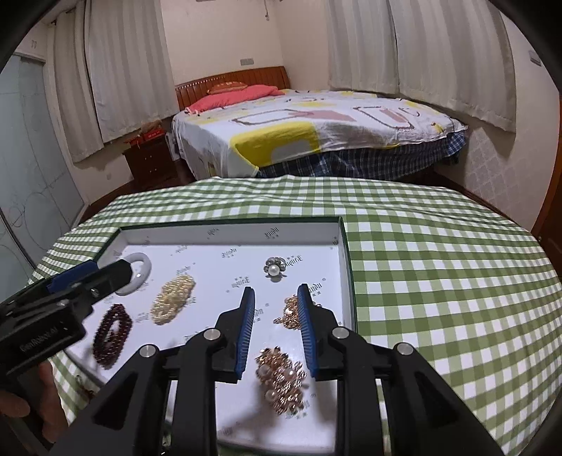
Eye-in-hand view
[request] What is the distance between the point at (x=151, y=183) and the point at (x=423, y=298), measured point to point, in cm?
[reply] 227.5 centimeters.
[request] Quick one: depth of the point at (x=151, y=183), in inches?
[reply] 73.5 inches.
